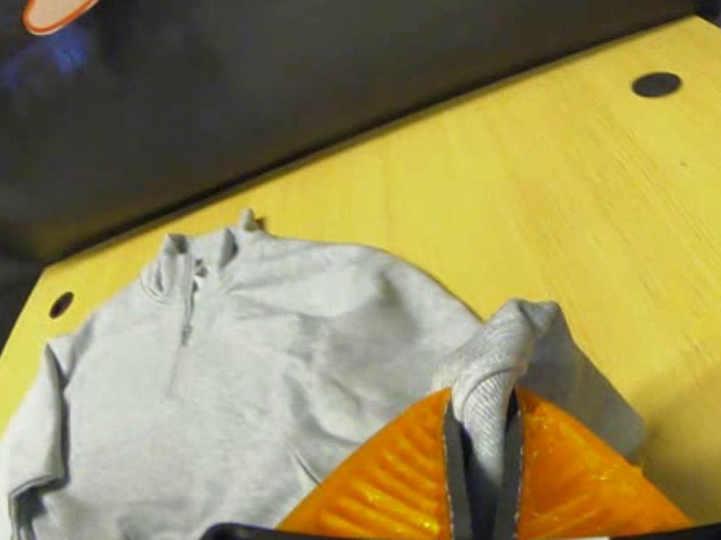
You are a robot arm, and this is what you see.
[request] In this picture, how far from the camera is the surface at (53,289)? No need to be exact.
[reply] around 79 cm
[request] what is distance of the surface at (450,301) to the camera
No need to be exact.
[reply] around 39 cm
[request] Which of the surface at (330,105) and the surface at (445,320) is at the greater distance from the camera?
[reply] the surface at (330,105)
[request] How far would I have to move to get from the surface at (710,439) to the surface at (53,289) in a straight line? No need to be exact.
[reply] around 90 cm
